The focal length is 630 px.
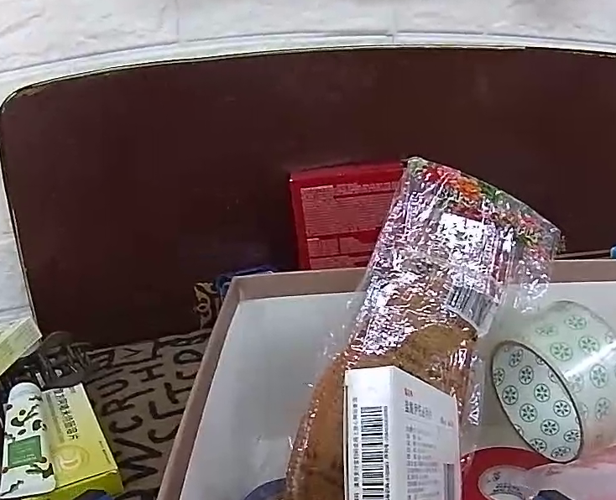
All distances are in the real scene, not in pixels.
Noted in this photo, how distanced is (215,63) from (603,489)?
0.44 metres

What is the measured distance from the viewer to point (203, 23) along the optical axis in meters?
0.53

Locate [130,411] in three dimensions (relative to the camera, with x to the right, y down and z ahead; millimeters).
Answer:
(-132, 116, 439)

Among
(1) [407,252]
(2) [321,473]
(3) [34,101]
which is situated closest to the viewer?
(2) [321,473]

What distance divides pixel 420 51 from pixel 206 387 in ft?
1.33

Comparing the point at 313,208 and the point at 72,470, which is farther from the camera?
the point at 313,208

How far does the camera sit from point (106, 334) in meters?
0.57

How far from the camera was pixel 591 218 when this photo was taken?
25.30 inches

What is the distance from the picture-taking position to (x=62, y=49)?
0.51 metres

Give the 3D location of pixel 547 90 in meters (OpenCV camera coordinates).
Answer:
(0.238, -0.168, 0.592)

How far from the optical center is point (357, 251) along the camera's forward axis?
0.54 metres

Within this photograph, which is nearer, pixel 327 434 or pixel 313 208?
pixel 327 434

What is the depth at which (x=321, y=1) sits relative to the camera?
55.0 centimetres

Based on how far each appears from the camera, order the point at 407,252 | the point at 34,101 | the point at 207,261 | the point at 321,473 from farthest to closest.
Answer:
the point at 207,261 > the point at 34,101 > the point at 407,252 > the point at 321,473

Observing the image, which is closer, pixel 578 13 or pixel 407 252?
pixel 407 252

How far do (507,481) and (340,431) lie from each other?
0.337 feet

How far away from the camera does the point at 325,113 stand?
0.56 m

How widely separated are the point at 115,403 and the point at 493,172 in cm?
41.1

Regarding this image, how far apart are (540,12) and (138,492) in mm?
585

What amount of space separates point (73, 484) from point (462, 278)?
25.5cm

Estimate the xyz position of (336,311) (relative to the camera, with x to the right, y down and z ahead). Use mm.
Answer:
(17, 36, 369)

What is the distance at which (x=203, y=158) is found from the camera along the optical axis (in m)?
0.54

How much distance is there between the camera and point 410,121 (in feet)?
1.88
